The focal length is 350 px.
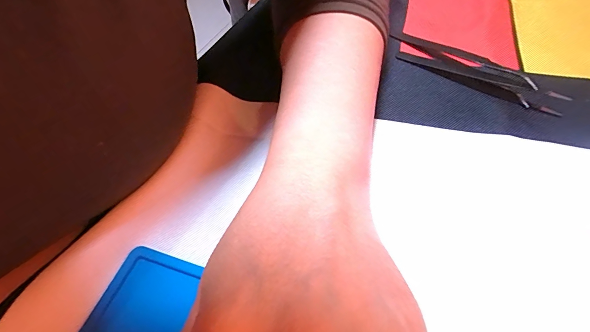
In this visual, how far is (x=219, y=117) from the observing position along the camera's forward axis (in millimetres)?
235

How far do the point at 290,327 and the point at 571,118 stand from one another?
228mm

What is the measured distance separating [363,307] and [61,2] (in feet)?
0.476

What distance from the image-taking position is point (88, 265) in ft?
0.581

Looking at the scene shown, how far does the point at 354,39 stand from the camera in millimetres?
206

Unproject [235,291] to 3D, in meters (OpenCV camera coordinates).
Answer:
(-0.020, 0.041, 0.114)

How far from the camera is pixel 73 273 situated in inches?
6.85

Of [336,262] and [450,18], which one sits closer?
[336,262]

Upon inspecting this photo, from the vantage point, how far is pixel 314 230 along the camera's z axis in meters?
0.135

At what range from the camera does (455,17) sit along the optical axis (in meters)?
0.330

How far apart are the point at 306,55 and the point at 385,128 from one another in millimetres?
79

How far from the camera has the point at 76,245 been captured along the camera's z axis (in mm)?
181

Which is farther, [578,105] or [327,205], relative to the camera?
[578,105]

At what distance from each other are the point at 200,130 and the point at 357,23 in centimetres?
12.0

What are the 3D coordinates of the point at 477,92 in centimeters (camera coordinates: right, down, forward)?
(12.8, -5.2, 24.2)

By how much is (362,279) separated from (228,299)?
4.6 cm

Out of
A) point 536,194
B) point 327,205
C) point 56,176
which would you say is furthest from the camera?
point 536,194

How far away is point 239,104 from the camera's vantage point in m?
0.245

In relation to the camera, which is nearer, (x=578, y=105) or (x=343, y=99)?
(x=343, y=99)

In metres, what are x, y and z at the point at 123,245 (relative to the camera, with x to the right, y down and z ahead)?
(-0.091, 0.042, 0.183)

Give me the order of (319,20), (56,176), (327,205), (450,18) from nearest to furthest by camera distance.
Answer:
(327,205) < (56,176) < (319,20) < (450,18)

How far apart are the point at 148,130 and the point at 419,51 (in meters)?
0.206

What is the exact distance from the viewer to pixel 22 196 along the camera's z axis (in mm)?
171
